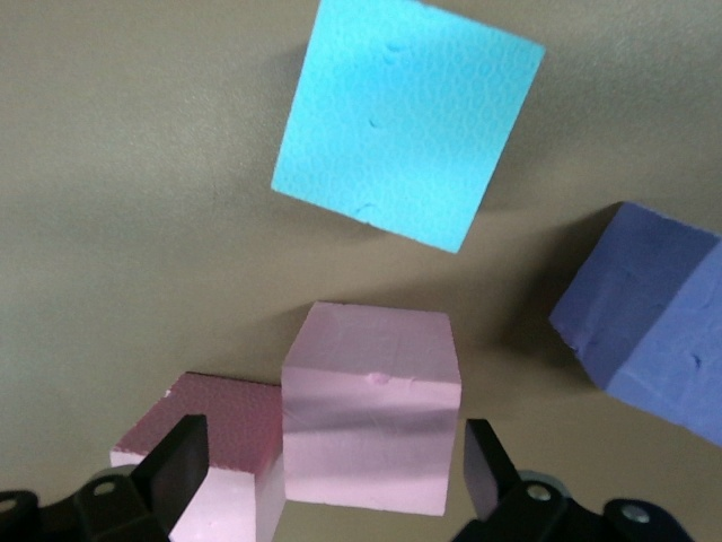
The pink block located at (372, 412) — depth? Measure in inches. Digits only. 6
The point at (12, 252) — depth? Measure in inches. Digits only. 8
The point at (88, 104) — depth? Measure in inches. Digits only. 7
The point at (77, 138) — depth? Measure in inches. Digits only. 8
The point at (35, 208) — depth? Measure in inches. Digits only. 8
The point at (406, 89) — depth? Measure in inches. Digits only. 5
